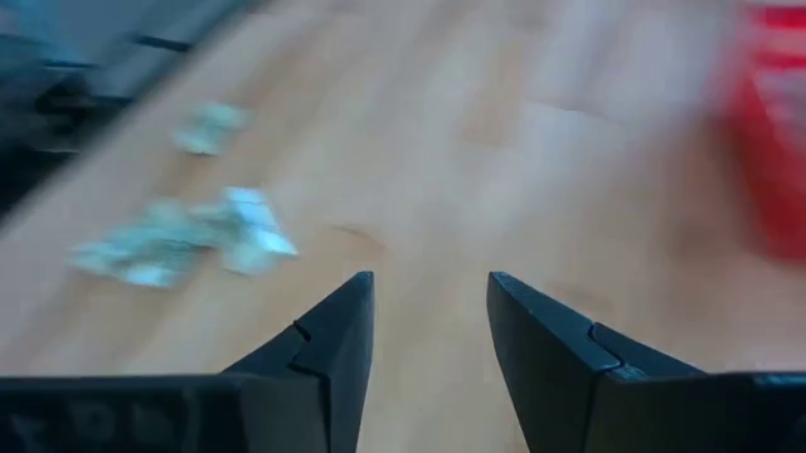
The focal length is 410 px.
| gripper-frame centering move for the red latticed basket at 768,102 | right 16.7 centimetres / up 4.2 centimetres |
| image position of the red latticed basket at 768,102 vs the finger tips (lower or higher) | higher |
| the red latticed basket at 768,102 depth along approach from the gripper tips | 10.8 centimetres |
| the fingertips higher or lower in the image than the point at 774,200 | lower |
